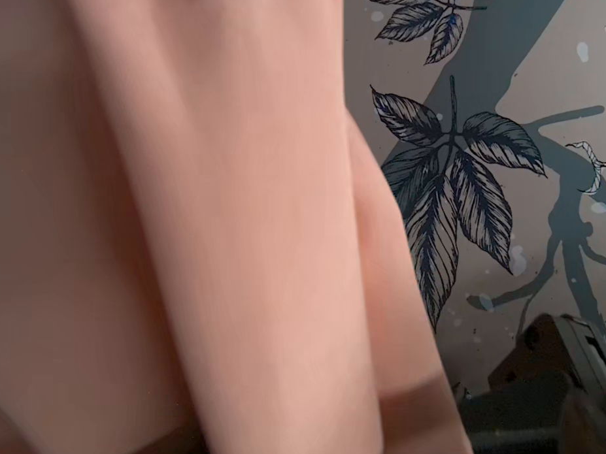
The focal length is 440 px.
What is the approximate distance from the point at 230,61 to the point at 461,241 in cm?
63.2

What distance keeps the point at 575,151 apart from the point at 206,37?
598 millimetres

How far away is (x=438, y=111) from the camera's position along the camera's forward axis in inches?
23.98

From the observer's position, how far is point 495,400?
0.417 ft

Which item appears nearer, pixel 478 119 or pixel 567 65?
pixel 567 65

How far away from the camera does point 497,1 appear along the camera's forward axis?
0.52 metres

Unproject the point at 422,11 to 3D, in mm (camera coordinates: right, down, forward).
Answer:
(171, -291, 584)

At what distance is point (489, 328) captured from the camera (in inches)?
26.03

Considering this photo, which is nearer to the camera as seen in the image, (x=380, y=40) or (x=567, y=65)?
(x=567, y=65)

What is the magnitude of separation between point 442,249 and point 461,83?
241 mm

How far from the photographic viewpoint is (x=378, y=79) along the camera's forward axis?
2.134 feet

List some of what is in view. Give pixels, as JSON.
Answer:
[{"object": "pink bag", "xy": [87, 118]}]

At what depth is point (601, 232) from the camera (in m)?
0.54

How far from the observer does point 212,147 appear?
0.07 meters

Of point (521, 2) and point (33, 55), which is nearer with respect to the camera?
point (33, 55)

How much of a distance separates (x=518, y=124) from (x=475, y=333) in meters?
0.31

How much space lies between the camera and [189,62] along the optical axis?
0.221 ft

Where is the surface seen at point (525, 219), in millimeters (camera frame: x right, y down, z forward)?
(319, -7, 585)
